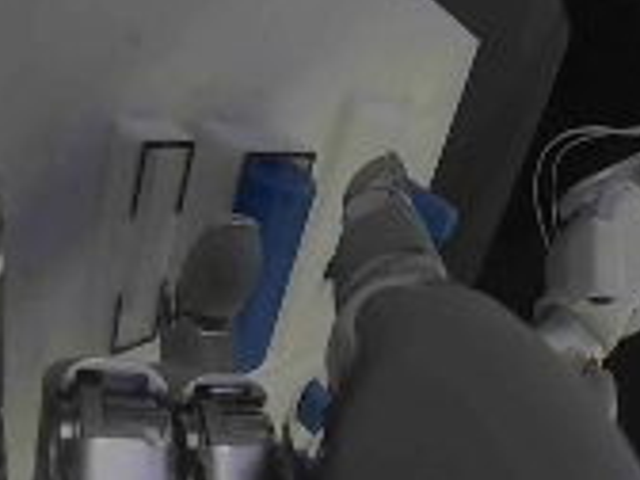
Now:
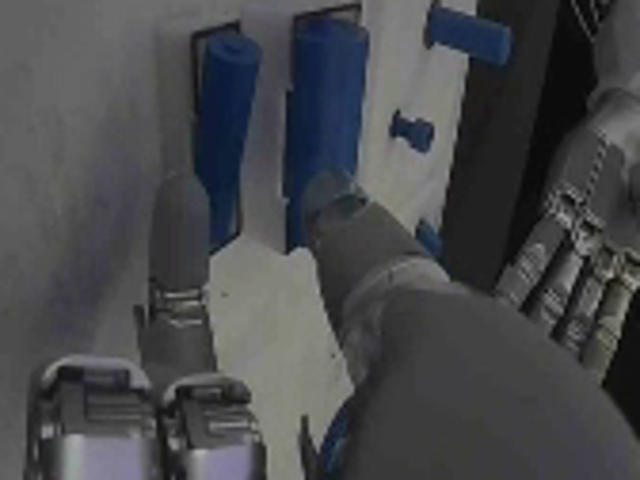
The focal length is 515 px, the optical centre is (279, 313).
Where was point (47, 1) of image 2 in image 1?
[9, 65]
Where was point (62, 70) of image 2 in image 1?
[9, 137]
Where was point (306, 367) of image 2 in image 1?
out of view
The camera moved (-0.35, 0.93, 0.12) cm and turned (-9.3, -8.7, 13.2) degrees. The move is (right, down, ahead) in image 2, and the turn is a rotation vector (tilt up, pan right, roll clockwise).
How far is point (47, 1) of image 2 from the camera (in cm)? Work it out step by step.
Same point in image 1: (9, 65)
Lens distortion: too large to triangulate
Estimated depth: about 11.0 cm
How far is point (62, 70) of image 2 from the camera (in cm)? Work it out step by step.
Same point in image 1: (9, 137)
Lens distortion: too large to triangulate
Estimated depth: about 12.0 cm
